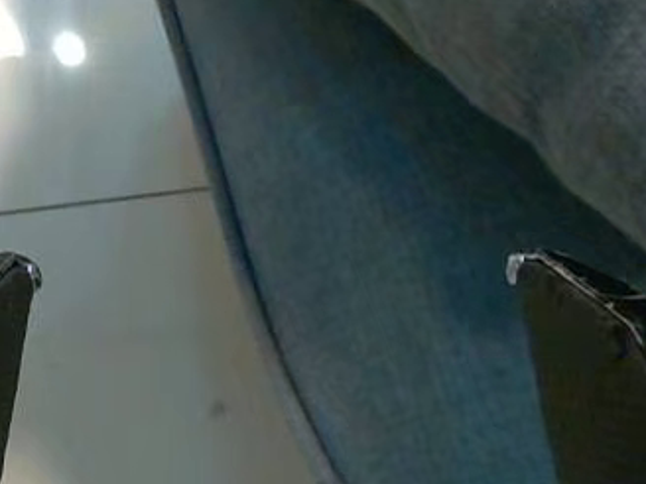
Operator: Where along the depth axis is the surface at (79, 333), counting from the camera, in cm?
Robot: Somewhere near 56.5 cm.
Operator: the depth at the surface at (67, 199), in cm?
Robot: 60.3 cm.
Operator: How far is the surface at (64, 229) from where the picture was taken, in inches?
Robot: Maybe 23.4 in.
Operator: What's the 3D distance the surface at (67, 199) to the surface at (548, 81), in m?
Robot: Around 0.523 m.
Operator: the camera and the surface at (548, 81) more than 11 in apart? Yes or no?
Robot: no
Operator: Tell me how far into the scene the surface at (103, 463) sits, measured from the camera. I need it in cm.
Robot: Maybe 53.3 cm.
